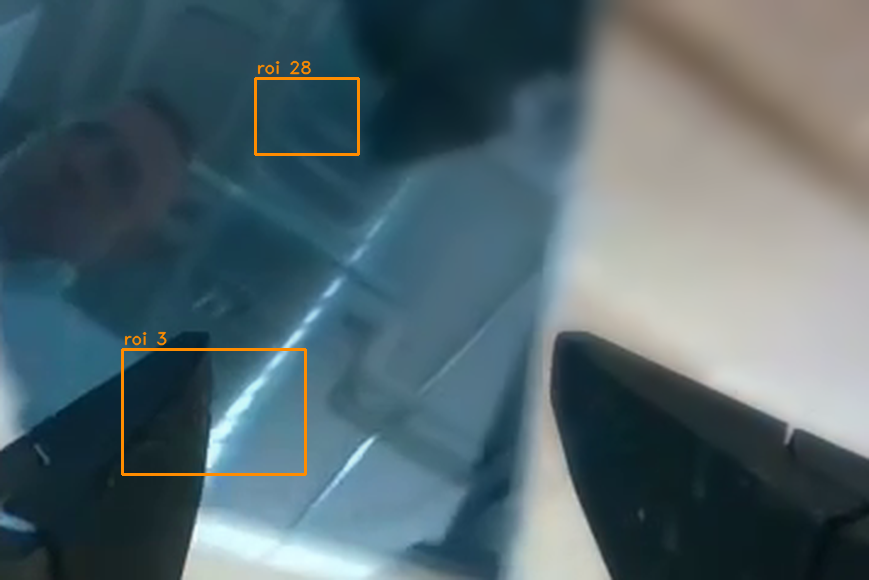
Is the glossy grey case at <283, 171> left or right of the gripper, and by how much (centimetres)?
1.8 cm left.

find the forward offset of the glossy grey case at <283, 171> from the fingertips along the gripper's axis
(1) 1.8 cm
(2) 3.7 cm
(2) 3.7 cm

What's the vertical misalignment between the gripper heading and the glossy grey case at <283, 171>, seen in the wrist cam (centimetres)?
1.9 cm up.

